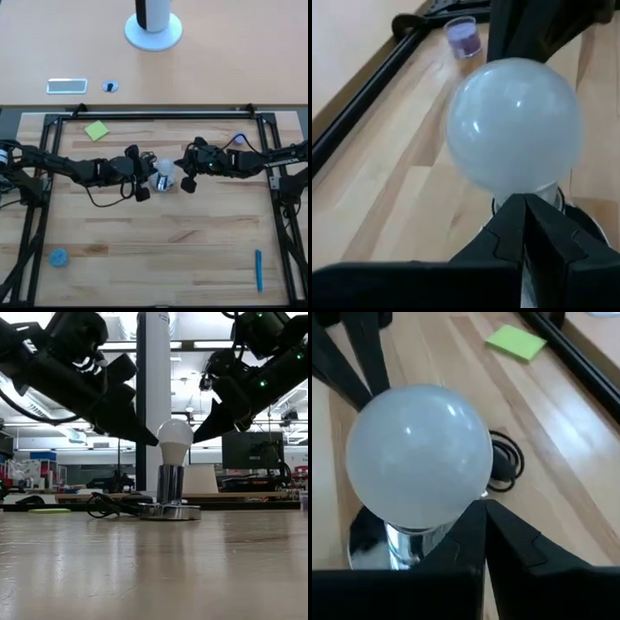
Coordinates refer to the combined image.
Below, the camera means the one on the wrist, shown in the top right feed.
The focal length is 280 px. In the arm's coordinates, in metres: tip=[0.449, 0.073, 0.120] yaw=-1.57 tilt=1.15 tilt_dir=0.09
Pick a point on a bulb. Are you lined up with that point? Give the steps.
Bulb: at (513, 124)
Going straight down, the gripper lands at: (546, 302)
Offset right in the image ≈ 0.000 m
Offset up in the image ≈ 0.027 m
Image right, in the arm's axes = (cos(yaw), sin(yaw)) = (cos(-1.57), sin(-1.57)) = (0.001, -1.000)
Image up, in the arm's axes = (-sin(yaw), cos(yaw)) = (1.000, 0.001)
Move = offset right × image right + offset up × image up = 0.000 × (0.001, -1.000) + 0.027 × (1.000, 0.001) = (0.027, 0.000) m
Goal = tip + move = (0.449, 0.073) + (0.027, 0.000) = (0.476, 0.073) m
Distance to move = √(0.027² + 0.000²) = 0.027 m
Lined up (within 0.02 m)? 0.027 ≥ 0.02, so no
